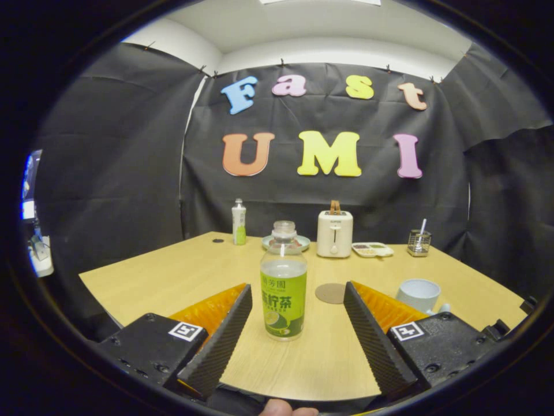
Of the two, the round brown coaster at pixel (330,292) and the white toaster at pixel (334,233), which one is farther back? The white toaster.
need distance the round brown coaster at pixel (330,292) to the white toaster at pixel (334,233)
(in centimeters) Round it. ~30 cm.
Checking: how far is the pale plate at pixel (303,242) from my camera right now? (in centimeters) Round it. ~78 cm.
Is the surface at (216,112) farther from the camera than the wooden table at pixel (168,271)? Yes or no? Yes.
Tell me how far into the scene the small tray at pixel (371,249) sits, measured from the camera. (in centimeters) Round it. ~66 cm.
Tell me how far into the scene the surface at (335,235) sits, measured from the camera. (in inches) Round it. ~24 in.
